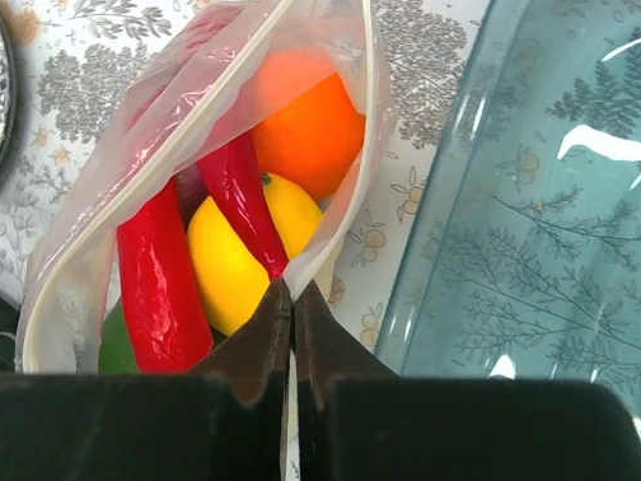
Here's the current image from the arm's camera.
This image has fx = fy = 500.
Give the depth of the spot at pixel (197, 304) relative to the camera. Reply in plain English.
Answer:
190 millimeters.
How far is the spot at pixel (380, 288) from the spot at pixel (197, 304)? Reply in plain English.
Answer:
I get 142 millimeters.
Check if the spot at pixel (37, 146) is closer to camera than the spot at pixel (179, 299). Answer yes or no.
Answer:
no
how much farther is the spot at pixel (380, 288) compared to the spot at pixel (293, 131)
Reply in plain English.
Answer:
Estimated 110 millimeters.
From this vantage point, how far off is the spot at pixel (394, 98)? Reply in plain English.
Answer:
Roughly 292 millimeters from the viewpoint.
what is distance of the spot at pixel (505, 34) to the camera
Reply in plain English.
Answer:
The spot at pixel (505, 34) sits about 201 millimeters away.
